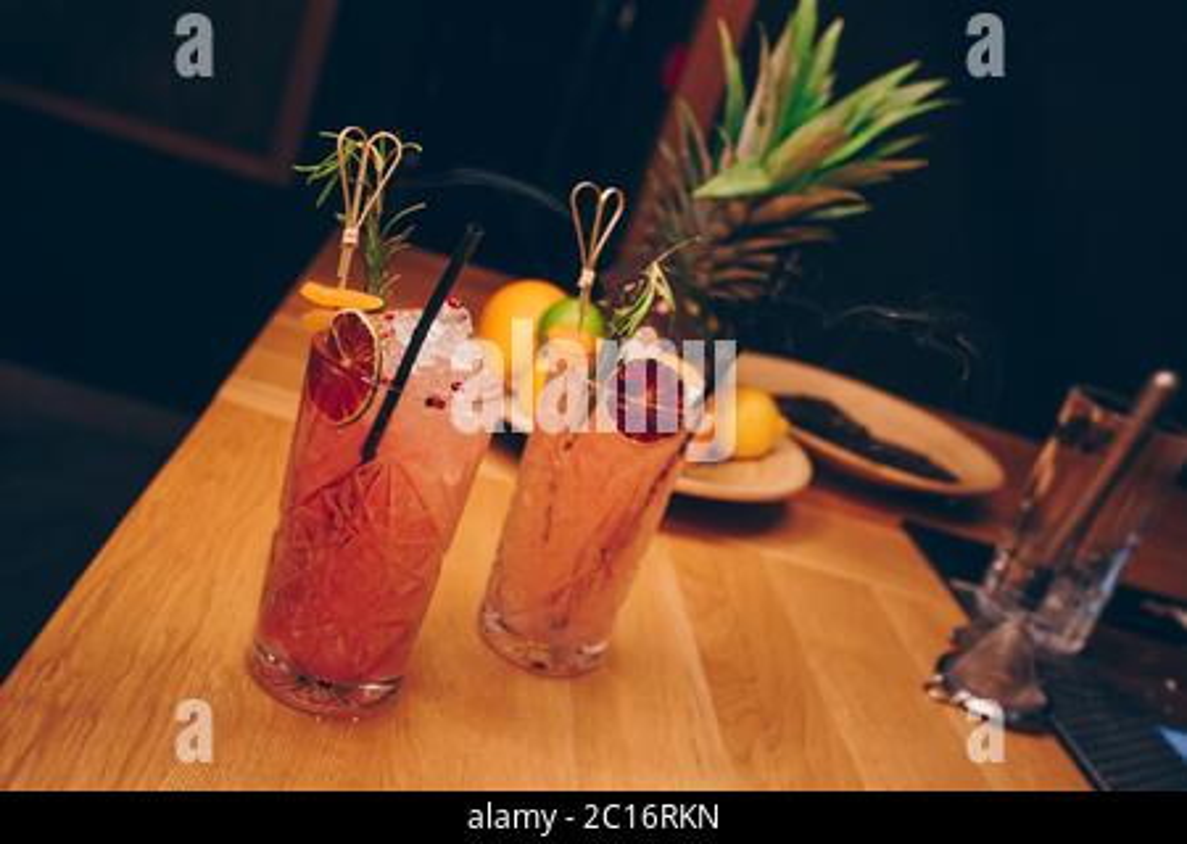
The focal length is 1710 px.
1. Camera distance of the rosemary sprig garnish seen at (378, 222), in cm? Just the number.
60.5
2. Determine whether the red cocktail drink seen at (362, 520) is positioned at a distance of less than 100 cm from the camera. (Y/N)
Y
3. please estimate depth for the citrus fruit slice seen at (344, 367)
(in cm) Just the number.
59.8
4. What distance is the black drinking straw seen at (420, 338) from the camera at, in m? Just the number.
0.570
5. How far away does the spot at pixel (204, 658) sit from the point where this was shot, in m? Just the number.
0.641
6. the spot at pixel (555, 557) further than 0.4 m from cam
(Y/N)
Y
